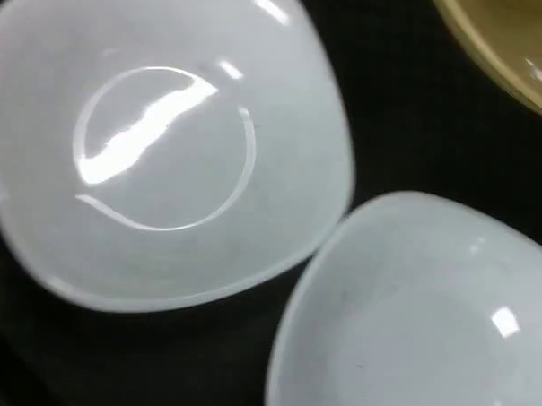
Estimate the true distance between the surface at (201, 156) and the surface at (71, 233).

It comes to 6 cm.

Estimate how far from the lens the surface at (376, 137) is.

The camera is 34 cm from the surface at (376, 137).

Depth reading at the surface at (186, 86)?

It's 32 cm away.

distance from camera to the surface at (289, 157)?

I'd say 31 cm.

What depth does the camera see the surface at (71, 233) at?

Approximately 29 cm.

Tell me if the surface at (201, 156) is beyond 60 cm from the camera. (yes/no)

no

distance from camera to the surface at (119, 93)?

I'd say 31 cm.

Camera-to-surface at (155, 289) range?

The camera is 28 cm from the surface at (155, 289).

